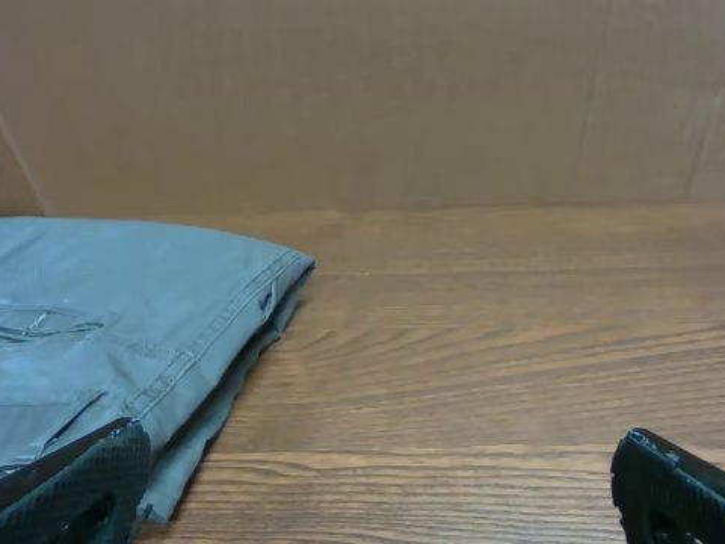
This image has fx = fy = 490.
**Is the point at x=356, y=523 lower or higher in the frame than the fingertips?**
lower

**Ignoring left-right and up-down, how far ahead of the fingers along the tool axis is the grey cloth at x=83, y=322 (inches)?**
about 7.6 in

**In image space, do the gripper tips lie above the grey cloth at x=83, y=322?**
no

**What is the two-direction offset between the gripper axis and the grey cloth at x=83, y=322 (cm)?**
left 19.2 cm, down 9.2 cm

